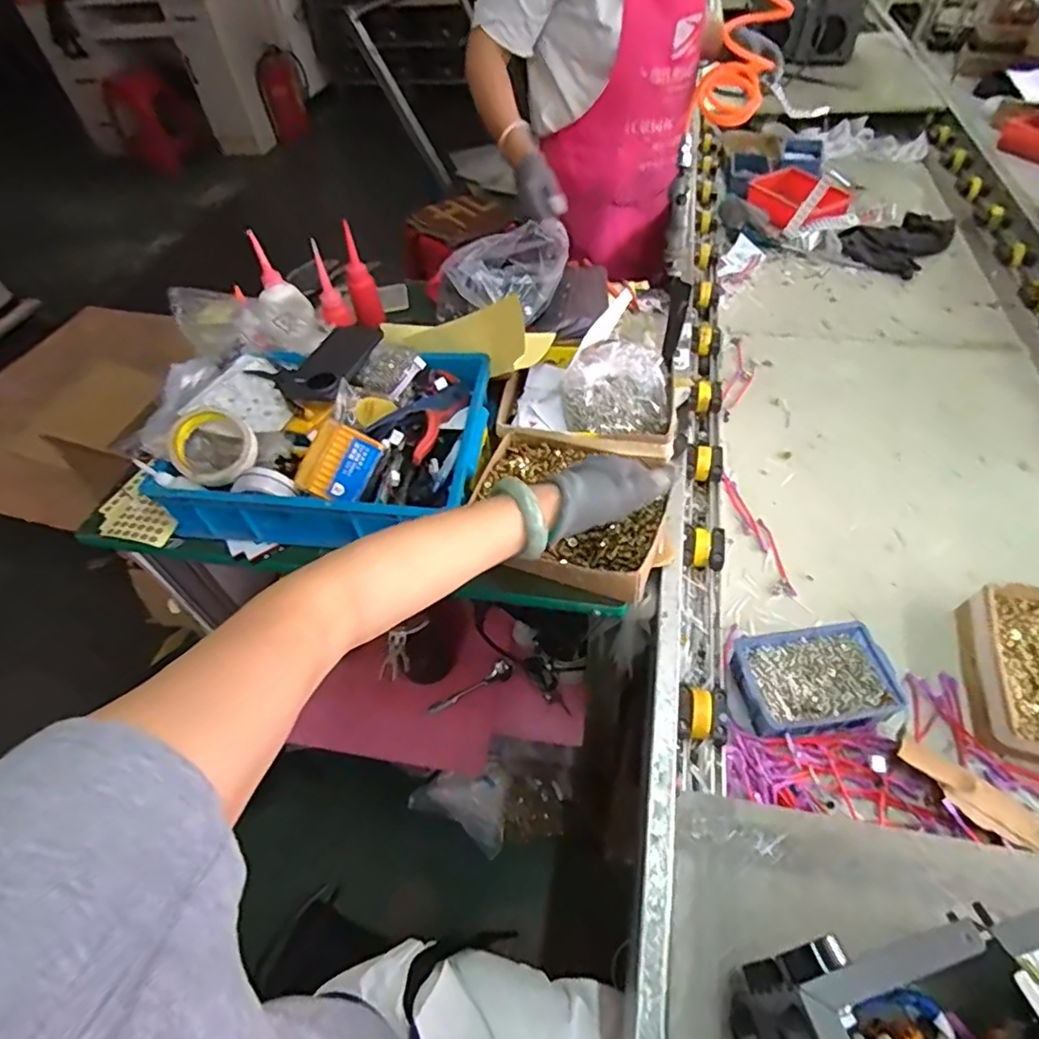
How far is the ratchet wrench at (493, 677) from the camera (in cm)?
98.4
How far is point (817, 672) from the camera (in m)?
0.60
